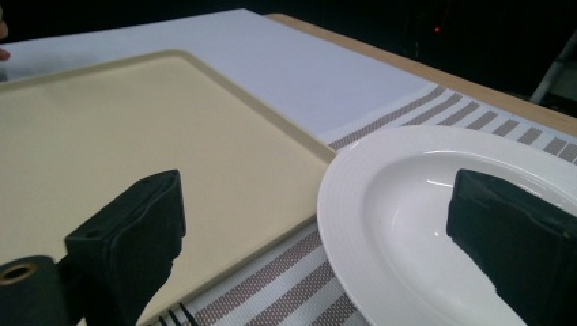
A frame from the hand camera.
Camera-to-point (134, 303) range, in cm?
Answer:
6.5 cm
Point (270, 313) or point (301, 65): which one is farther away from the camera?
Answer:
point (301, 65)
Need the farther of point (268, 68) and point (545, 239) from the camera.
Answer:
point (268, 68)
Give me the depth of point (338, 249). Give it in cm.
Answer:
16.6 cm
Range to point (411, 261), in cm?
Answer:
19.0 cm
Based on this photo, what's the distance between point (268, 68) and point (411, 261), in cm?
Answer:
34.1 cm
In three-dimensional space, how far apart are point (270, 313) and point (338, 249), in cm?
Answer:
5.4 cm
